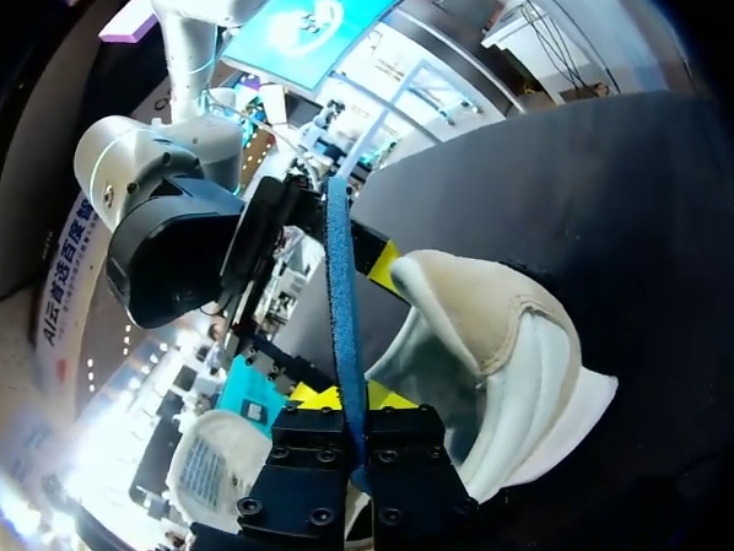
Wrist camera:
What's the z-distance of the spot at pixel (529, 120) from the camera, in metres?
0.232 m
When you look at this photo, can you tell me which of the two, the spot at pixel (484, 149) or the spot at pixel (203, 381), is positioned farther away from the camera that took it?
the spot at pixel (203, 381)
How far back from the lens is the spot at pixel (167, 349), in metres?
4.546 m
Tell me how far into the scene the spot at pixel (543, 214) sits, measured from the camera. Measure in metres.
0.178 m
